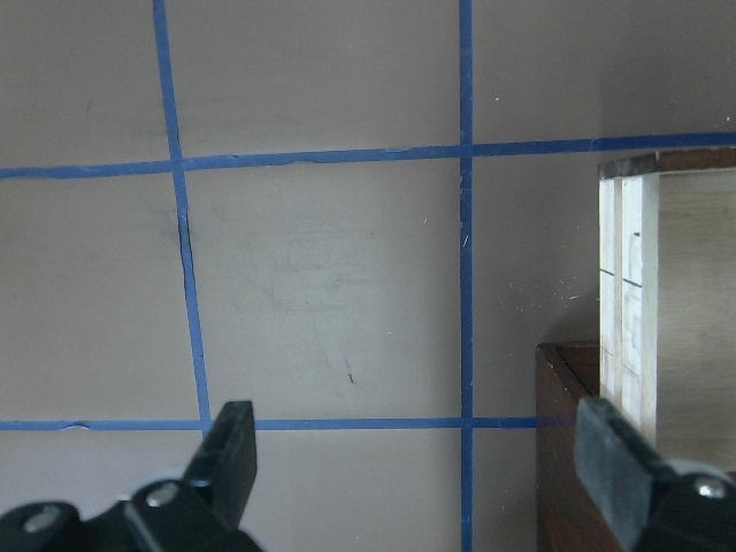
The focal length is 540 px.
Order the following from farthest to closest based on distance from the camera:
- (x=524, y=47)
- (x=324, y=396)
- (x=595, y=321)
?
(x=324, y=396) > (x=595, y=321) > (x=524, y=47)

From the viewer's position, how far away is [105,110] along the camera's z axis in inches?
17.19

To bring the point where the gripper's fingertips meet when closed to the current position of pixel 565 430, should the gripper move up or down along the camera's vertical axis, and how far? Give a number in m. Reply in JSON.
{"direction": "down", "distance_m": 0.070}

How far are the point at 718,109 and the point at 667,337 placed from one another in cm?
20.2

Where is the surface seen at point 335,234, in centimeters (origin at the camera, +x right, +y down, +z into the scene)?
(-3.5, -3.4, 44.6)

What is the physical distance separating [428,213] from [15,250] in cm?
35.8

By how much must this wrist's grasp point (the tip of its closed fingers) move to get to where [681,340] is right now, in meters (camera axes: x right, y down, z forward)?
(0.174, 0.002, 0.167)

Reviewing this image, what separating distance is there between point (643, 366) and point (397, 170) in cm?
23.8

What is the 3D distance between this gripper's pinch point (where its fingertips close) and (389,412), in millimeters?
326

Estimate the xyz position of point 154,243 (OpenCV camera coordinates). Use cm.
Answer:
(-18.9, -2.7, 45.7)

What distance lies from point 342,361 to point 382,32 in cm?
26.9

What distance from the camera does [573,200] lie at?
42.9 cm

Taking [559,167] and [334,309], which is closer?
[559,167]

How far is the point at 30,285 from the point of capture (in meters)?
0.471

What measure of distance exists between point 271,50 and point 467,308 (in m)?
0.260

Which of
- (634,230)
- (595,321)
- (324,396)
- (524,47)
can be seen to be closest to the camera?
(634,230)

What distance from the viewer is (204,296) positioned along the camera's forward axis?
1.521ft

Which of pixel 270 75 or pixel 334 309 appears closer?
pixel 270 75

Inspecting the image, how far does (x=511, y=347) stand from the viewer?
456 mm

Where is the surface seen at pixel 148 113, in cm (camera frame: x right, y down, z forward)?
(-18.5, -13.1, 43.5)

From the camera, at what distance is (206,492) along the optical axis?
108 millimetres

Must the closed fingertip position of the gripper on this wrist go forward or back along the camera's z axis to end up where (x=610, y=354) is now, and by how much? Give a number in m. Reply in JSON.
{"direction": "forward", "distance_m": 0.160}

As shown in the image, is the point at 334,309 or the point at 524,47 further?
the point at 334,309

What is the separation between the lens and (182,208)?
449 millimetres

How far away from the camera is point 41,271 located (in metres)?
0.468

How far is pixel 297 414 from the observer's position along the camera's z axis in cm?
48.1

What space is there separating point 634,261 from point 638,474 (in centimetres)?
19.1
